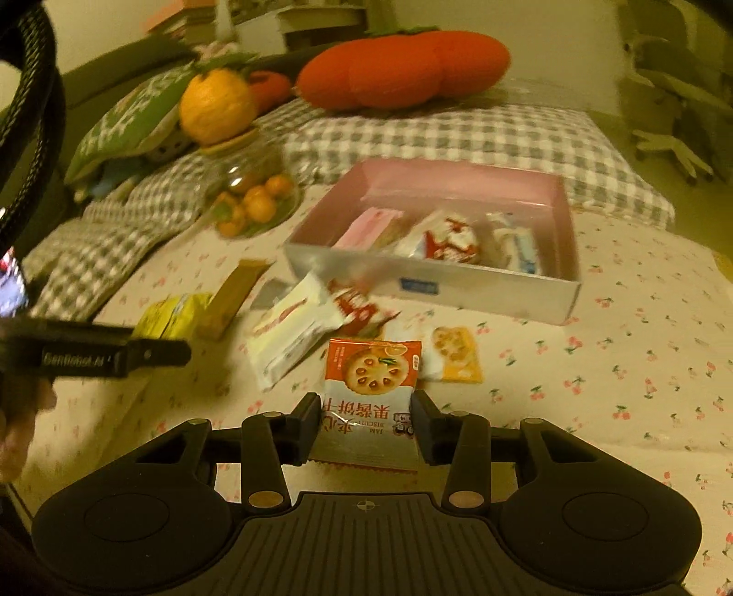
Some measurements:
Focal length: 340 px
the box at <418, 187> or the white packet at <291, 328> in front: the white packet
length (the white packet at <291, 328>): 8.5 centimeters
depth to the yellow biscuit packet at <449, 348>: 23.1 centimeters
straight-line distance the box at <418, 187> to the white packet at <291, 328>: 26.4 centimeters
